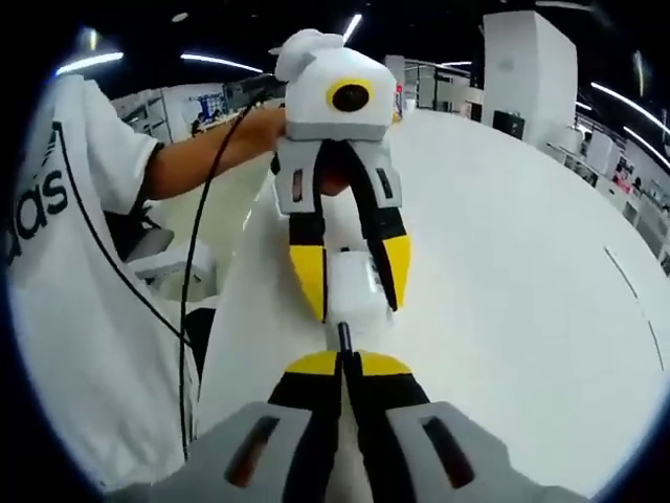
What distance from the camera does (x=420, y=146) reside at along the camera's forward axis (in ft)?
1.609

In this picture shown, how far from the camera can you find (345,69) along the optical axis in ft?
0.318

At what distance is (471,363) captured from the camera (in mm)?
120

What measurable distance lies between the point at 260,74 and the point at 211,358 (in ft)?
21.794

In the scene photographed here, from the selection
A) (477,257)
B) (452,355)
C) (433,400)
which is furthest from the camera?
(477,257)

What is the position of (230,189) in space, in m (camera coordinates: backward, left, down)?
(-2.203, 1.336, -0.764)

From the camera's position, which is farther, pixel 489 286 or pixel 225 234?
pixel 225 234

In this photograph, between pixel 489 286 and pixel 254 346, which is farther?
pixel 489 286

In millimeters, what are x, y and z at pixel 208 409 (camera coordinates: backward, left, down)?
(-98, 92, 102)

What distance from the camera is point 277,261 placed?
7.95 inches

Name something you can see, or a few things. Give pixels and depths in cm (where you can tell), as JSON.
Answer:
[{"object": "black cord", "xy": [184, 297]}, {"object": "Type-C cable plug", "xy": [343, 337]}, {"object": "adapter", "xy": [353, 290], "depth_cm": 13.3}]

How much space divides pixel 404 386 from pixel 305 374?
4.1 centimetres

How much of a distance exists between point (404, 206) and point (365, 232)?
0.399 feet

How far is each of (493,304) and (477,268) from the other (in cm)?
4.2

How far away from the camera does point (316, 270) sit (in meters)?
0.135

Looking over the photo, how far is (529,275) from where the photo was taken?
171 millimetres

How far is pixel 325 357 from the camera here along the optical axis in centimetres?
9.8

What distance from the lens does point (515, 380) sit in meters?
0.102
